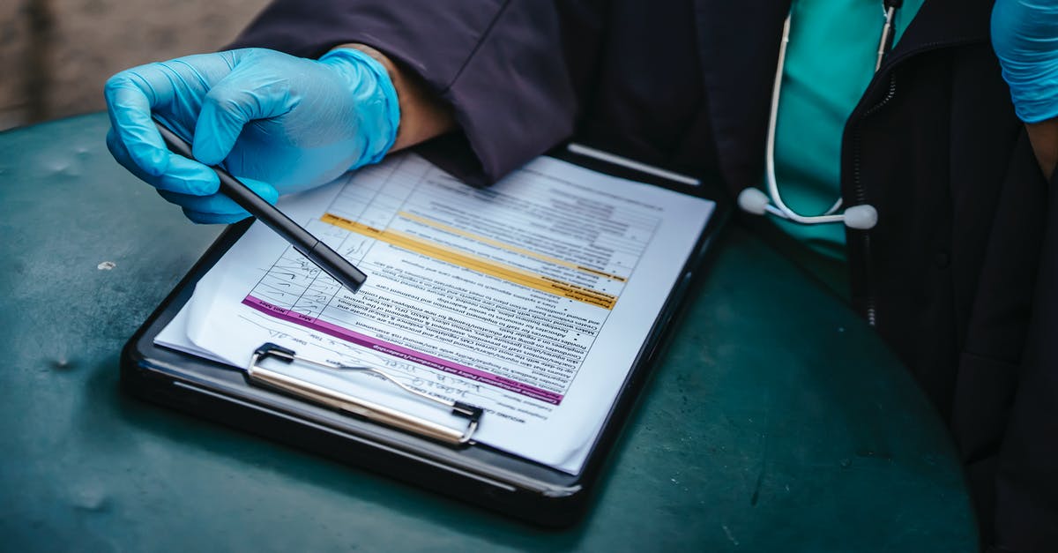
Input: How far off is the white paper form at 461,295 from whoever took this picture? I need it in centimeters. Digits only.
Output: 60.6
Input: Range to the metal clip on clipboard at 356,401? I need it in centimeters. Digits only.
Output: 54.4
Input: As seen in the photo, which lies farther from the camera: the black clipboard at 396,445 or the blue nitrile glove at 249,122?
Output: blue nitrile glove
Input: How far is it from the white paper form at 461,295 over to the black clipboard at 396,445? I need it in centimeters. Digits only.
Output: 9.4
